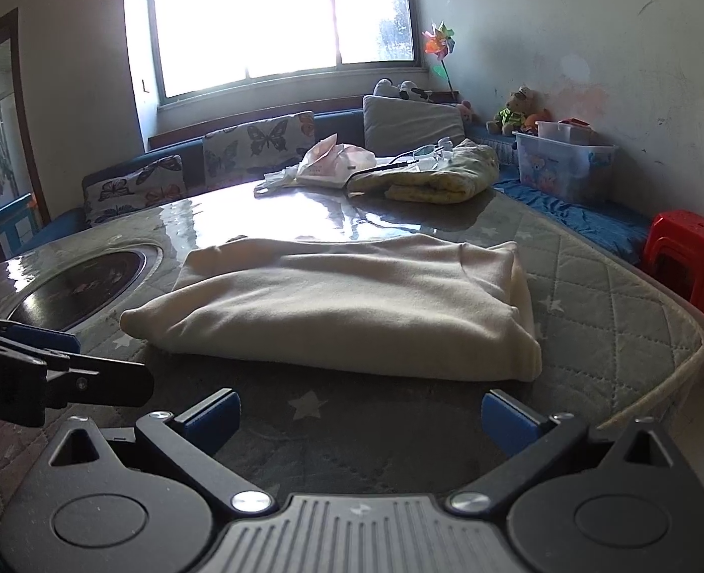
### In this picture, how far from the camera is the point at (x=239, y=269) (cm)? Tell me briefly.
From the viewpoint of this photo, the point at (x=239, y=269) is 31.1 cm away.

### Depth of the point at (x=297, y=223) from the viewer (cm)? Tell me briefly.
The estimated depth of the point at (x=297, y=223) from the camera is 45.8 cm.

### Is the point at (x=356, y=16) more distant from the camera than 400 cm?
No

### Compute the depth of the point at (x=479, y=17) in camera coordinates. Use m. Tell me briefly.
The point at (x=479, y=17) appears at a camera distance of 1.780 m.

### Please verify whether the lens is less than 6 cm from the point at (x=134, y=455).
No

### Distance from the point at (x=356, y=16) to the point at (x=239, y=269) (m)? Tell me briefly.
The point at (x=239, y=269) and the point at (x=356, y=16) sit about 3.004 m from each other.

